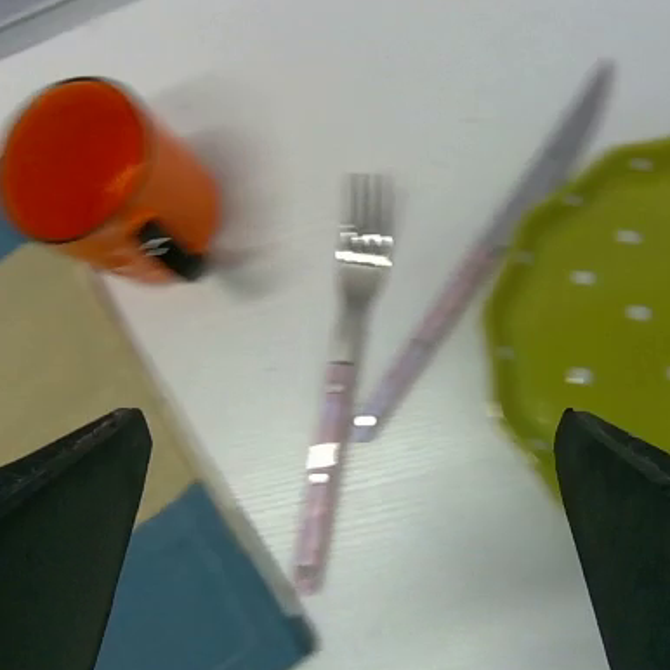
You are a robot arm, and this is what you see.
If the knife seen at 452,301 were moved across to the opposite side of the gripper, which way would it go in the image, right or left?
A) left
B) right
A) left
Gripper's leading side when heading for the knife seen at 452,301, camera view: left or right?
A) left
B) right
B) right
